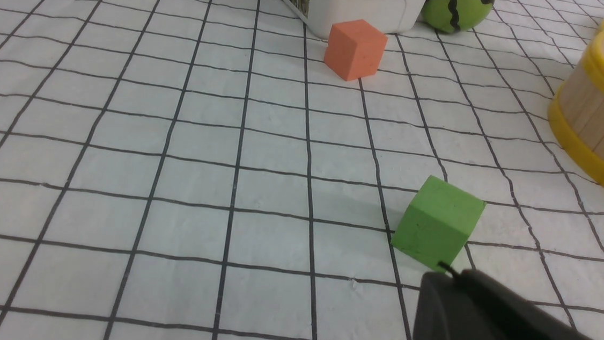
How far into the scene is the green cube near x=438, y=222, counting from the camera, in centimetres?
Estimated at 26.5 cm.
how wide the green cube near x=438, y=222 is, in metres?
Approximately 0.035 m.
